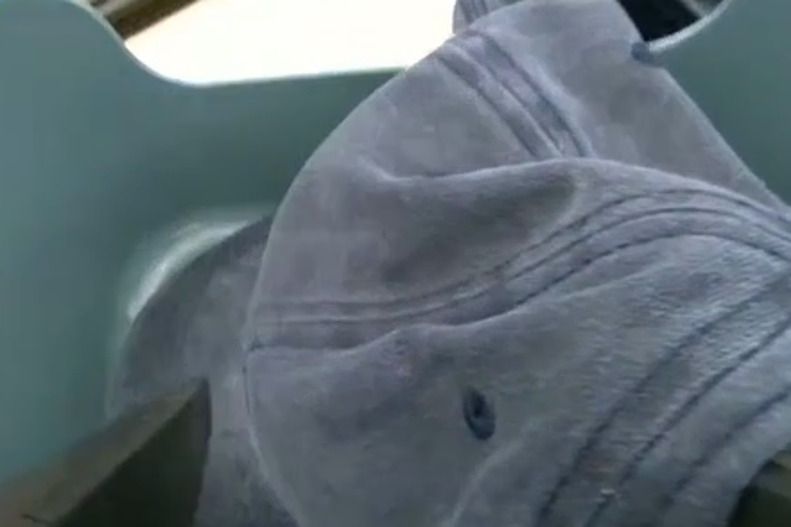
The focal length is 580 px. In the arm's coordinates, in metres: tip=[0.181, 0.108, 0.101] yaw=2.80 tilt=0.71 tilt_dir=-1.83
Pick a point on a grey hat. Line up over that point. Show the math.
Grey hat: at (531, 323)
Spot straight below the gripper: (377, 392)
Error right in the image ~ 0.022 m
Error up in the image ~ 0.004 m
Image right, in the arm's axes = (cos(yaw), sin(yaw)) = (cos(2.80), sin(2.80)) = (-0.942, 0.335)
Image up, in the arm's axes = (-sin(yaw), cos(yaw)) = (-0.335, -0.942)
Move = error right * image right + error up * image up = 0.022 * (-0.942, 0.335) + 0.004 * (-0.335, -0.942) = (-0.022, 0.004) m
New position = tip + move = (0.181, 0.108) + (-0.022, 0.004) = (0.159, 0.112) m
Length of the move = sqrt((-0.022)**2 + 0.004**2) = 0.022 m
Lined up before the move (within 0.02 m)? 0.022 >= 0.02, so no
